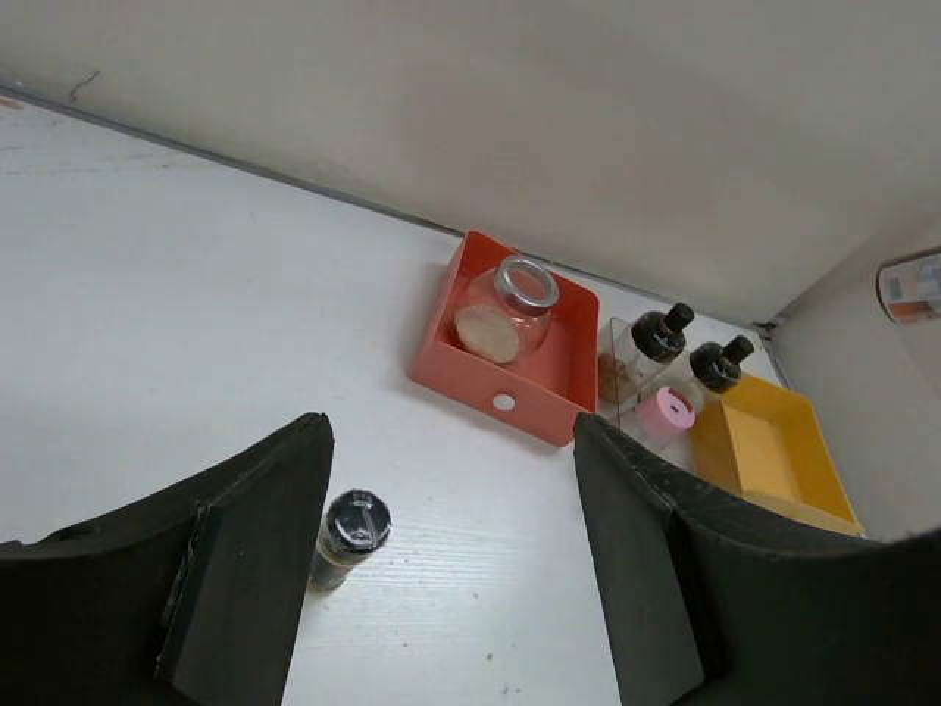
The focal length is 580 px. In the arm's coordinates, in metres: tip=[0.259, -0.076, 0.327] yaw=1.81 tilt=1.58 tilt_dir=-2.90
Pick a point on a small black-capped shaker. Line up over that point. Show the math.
Small black-capped shaker: pixel (358, 521)
Spot straight below the gripper: (255, 668)
Offset right in the picture ≈ 0.031 m
Offset up in the picture ≈ 0.068 m
Picture right, in the arm's axes = (cos(yaw), sin(yaw)) = (cos(1.81), sin(1.81)) = (-0.237, 0.972)
Picture up, in the arm's axes = (-sin(yaw), cos(yaw)) = (-0.972, -0.237)
Move = offset right * picture right + offset up * picture up = 0.031 * (-0.237, 0.972) + 0.068 * (-0.972, -0.237) = (-0.073, 0.014) m
Goal = tip + move = (0.259, -0.076) + (-0.073, 0.014) = (0.186, -0.062) m
Length of the move = sqrt((-0.073)^2 + 0.014^2) = 0.074 m
Already lined up (within 0.02 m)? 0.074 >= 0.02, so no
